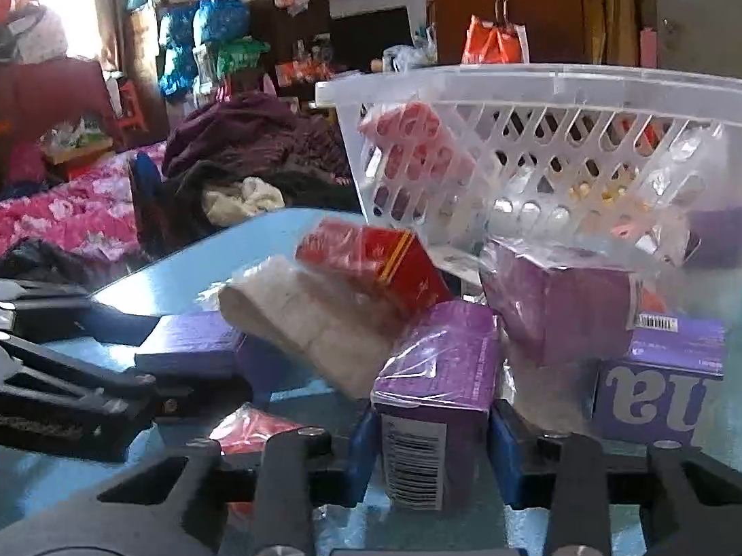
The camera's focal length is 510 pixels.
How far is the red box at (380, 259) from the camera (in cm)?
18.4
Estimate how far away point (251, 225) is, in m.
0.460
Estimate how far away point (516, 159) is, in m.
0.237
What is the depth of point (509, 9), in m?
2.141
